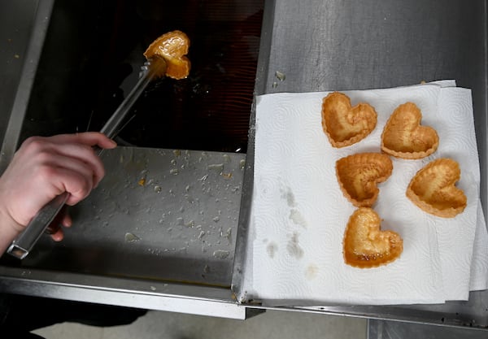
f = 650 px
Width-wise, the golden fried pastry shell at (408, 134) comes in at 7.0 centimeters.
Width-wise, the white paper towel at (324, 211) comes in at 28.6 centimeters.
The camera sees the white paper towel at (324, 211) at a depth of 82.0 centimeters.
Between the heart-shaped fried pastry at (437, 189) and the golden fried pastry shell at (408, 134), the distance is 7.9 centimeters.
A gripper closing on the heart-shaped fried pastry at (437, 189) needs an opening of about 7.3 centimeters.
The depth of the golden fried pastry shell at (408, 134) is 83.1 centimeters.
